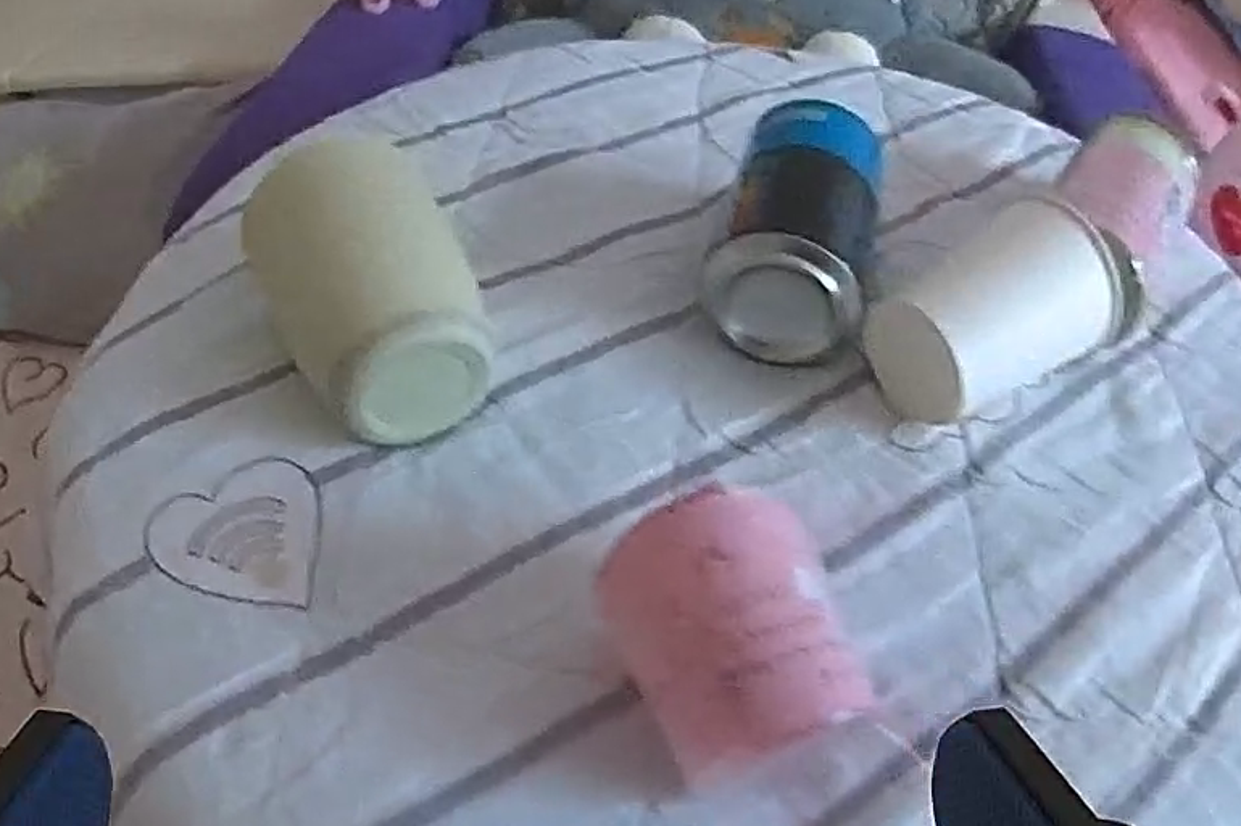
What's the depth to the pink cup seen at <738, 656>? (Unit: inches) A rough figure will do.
Approximately 9in.

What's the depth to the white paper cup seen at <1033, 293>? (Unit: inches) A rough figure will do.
Approximately 13in.

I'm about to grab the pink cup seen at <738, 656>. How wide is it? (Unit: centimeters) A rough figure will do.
Something like 6cm.

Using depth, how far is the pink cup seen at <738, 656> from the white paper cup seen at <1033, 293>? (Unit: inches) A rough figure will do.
Somewhere around 8in.

